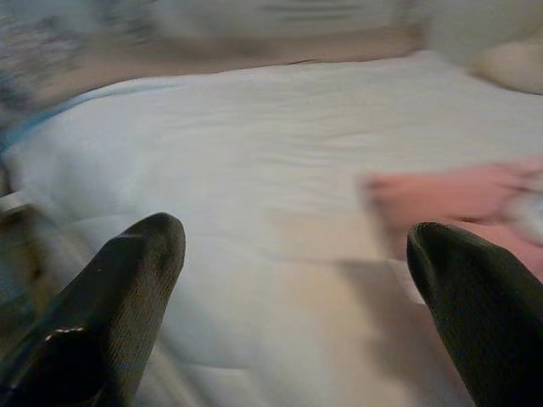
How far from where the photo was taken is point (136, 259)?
71 mm

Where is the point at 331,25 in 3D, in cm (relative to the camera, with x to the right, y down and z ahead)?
(15.0, -44.4, 86.6)

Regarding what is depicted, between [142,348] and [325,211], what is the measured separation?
0.863 ft

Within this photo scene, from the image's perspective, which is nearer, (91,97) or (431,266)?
(431,266)

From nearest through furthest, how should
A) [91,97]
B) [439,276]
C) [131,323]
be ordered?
[131,323] < [439,276] < [91,97]

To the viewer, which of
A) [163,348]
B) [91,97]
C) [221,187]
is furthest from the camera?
[91,97]

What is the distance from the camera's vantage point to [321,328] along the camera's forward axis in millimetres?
223

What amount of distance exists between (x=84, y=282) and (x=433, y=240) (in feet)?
0.27

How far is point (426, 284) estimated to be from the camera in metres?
0.09

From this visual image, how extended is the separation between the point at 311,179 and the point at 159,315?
29.8cm

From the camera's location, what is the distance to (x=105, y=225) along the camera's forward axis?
12.71 inches

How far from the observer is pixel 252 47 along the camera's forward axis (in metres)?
0.79

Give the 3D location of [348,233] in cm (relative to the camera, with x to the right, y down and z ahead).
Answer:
(6.6, 2.9, 29.9)

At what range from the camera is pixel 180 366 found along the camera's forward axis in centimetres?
24.2

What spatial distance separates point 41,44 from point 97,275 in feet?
1.76

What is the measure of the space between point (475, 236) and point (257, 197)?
254 millimetres

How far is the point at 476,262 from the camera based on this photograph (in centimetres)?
7.4

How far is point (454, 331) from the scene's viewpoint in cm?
8.0

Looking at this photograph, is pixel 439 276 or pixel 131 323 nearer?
pixel 131 323

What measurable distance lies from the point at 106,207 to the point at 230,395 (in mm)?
213

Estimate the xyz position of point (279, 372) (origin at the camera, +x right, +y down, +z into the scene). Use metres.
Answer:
(0.004, 0.105, 0.209)

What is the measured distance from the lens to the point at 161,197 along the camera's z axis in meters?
0.32

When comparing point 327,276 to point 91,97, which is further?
point 91,97
